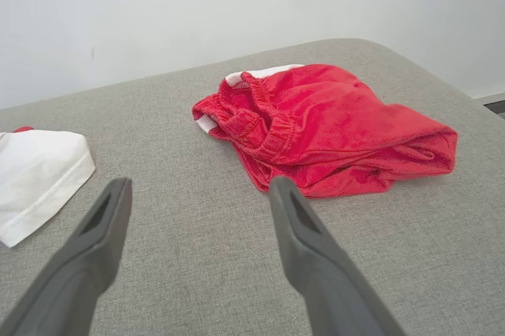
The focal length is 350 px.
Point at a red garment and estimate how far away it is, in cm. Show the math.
Pixel: (311, 131)
Opposite edges: (209, 134), (446, 126)
Size in pixels = sqrt((446 - 209)^2 + (134 - 126)^2) = 237 px
Physical size: about 18.3 cm
Distance from the camera = focal length * physical size / size in pixels = 350 * 18.3 / 237 = 27.0 cm
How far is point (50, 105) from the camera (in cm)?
43.9
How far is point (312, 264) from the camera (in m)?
0.079
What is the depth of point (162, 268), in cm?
23.0
